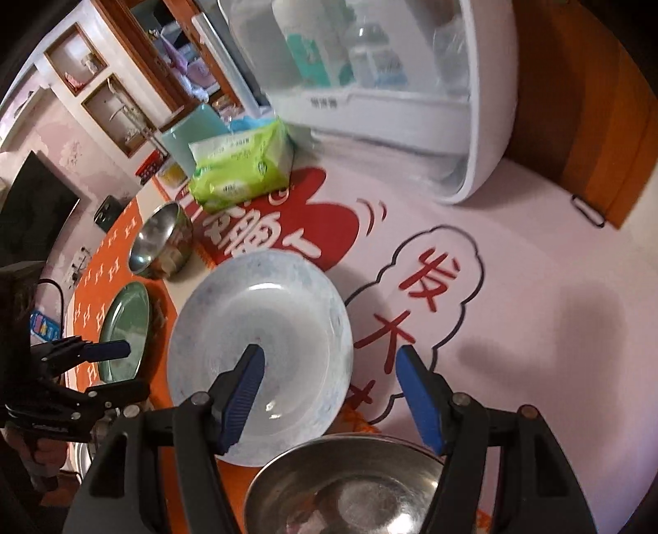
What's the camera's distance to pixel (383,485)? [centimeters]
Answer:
Estimated at 11.1 cm.
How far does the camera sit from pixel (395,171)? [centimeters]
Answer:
24.3 cm or so.
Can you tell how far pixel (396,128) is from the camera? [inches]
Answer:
It's about 6.6 in away.
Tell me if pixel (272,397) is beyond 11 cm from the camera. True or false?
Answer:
true
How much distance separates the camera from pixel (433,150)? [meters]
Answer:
That's 0.168 m.
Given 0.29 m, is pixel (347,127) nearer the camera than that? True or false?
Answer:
true
